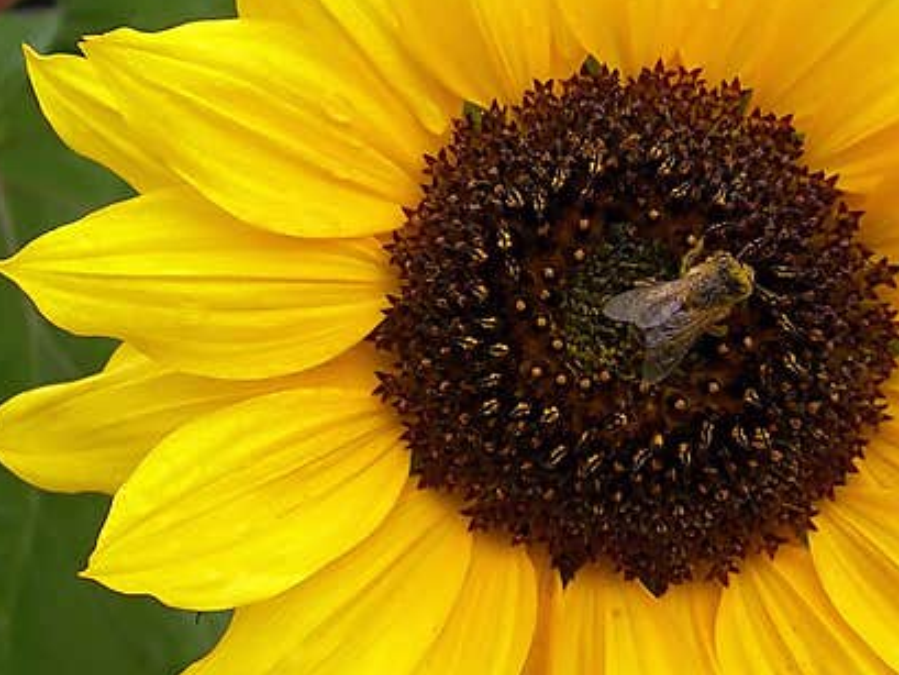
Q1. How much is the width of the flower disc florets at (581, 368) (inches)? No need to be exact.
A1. 2 inches

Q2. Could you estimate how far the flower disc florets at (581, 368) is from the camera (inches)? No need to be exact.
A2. 10 inches

